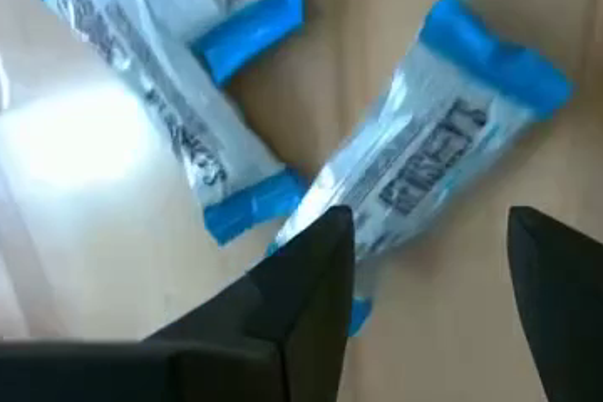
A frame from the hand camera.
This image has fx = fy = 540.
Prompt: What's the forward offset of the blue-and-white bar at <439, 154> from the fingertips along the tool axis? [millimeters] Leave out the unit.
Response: 11

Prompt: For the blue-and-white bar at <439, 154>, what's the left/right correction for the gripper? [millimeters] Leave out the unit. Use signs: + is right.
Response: 2

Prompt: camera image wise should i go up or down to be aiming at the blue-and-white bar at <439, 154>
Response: up

